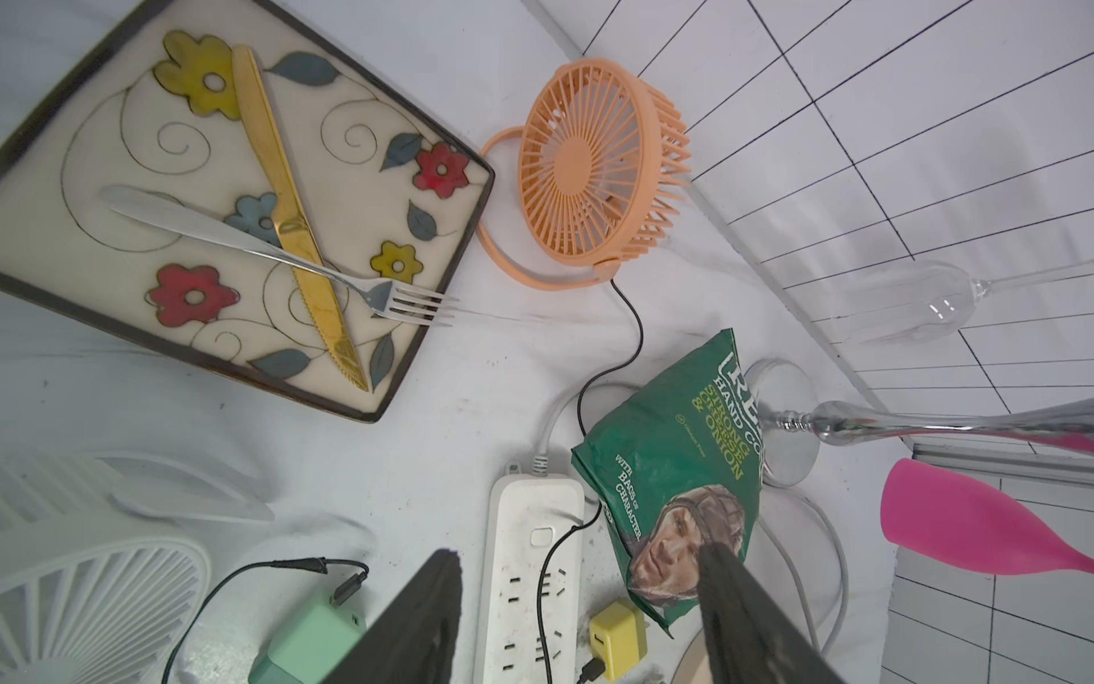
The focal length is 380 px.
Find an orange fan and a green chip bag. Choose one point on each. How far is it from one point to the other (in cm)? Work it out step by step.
Orange fan: pixel (605, 153), depth ≈ 26.4 cm
Green chip bag: pixel (666, 459), depth ≈ 29.4 cm
Offset across the image ≈ 21.3 cm
Depth offset = 29.4 - 26.4 = 3.0 cm
Distance = √(offset across the image² + depth offset²) = √(21.3² + 3.0²) = 21.5 cm
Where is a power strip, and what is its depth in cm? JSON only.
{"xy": [537, 507], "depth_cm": 30.0}
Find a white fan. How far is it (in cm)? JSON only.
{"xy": [104, 575], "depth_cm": 14.5}
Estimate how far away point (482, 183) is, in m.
0.309
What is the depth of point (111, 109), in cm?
21.0
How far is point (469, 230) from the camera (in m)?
0.301
